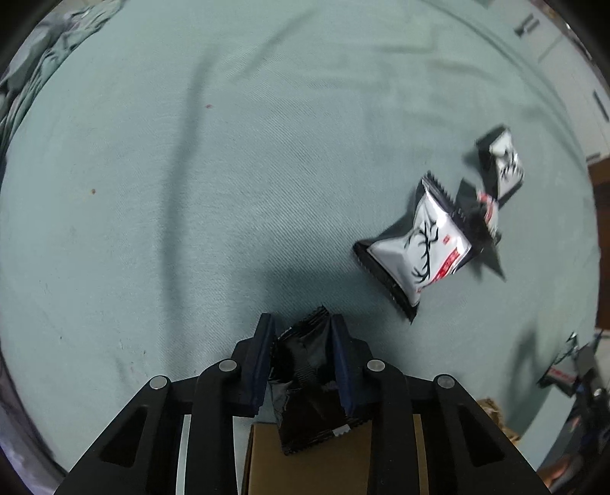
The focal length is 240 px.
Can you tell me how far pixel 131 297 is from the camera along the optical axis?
0.119 meters

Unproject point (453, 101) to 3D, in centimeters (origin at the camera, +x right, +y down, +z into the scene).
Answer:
(13.2, -13.8, 13.9)

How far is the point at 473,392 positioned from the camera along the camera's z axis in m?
0.140

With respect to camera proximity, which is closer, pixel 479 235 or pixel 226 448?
pixel 226 448

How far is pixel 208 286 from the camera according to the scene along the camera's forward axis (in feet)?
0.405

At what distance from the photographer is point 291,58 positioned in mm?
129

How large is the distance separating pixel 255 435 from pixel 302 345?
68mm

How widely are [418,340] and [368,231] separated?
78 mm

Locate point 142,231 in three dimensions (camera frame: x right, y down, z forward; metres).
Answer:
(-0.099, -0.017, 0.120)

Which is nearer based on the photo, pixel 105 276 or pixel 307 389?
pixel 307 389

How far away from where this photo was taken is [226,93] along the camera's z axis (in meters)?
0.125

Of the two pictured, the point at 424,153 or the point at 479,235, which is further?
the point at 424,153

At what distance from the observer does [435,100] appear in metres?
0.137

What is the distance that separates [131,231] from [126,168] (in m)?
0.047

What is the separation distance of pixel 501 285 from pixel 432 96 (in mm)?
164

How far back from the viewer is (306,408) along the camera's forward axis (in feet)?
0.304

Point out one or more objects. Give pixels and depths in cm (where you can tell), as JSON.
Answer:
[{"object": "black snack packet", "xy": [309, 385], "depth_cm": 9.8}, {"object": "teal bedsheet", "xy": [229, 171], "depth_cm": 12.5}, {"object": "cardboard box", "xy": [332, 465]}]

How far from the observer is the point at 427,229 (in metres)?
0.111
